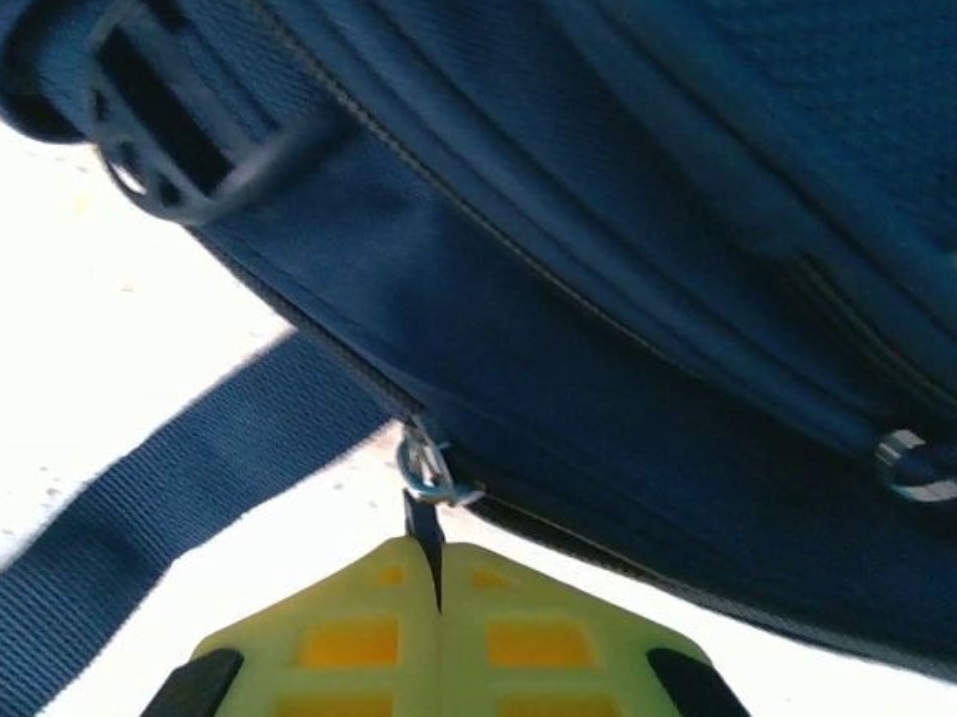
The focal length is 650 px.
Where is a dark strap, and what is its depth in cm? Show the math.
Location: (117, 514)
Edge pixels: (80, 493), (155, 583)
Span in pixels = sqrt((155 - 80)^2 + (583 - 493)^2) = 117 px
Real span ≈ 2.3 cm
Distance = focal length * real span / span in pixels = 650 * 2.3 / 117 = 12.8 cm
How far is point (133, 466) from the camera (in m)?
0.128
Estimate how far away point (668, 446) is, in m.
0.094
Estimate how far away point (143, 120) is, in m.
0.091
